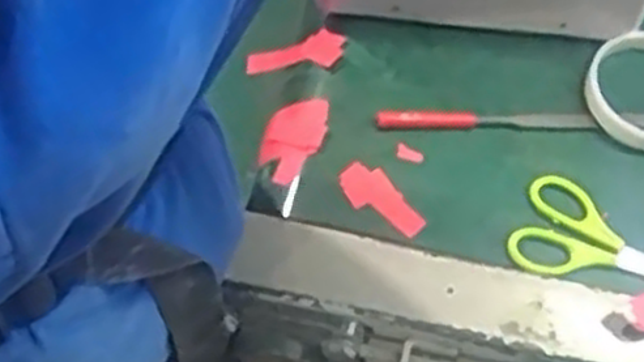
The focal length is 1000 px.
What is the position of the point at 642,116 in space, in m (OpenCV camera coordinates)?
(0.203, -0.041, 0.620)

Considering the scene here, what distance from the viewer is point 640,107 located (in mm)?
628

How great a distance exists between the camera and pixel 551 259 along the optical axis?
57.8 cm

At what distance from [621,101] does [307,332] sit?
251 millimetres

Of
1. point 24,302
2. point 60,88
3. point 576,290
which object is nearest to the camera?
point 60,88

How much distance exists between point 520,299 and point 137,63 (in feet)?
1.143

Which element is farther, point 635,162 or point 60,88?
point 635,162

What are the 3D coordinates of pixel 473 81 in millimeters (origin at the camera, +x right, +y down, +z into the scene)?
(97, -64, 635)

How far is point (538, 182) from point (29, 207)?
1.285ft

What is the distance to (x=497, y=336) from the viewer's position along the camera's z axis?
0.549 m

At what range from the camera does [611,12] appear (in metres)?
0.638

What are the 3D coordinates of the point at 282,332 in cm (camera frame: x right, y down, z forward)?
(-2.2, 8.5, 56.3)

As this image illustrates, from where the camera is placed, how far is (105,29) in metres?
0.260

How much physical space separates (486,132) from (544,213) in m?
0.062

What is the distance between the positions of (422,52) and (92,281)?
0.292m

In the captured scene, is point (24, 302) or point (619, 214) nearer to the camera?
point (24, 302)

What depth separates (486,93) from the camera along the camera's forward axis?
63.2cm

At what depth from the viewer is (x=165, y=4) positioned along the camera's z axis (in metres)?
0.266

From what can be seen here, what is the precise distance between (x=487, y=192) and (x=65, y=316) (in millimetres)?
273

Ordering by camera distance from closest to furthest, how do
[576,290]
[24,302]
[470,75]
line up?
[24,302]
[576,290]
[470,75]

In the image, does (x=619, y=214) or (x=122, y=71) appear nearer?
(x=122, y=71)

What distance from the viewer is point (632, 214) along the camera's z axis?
59.1 cm

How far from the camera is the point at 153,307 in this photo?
18.73 inches
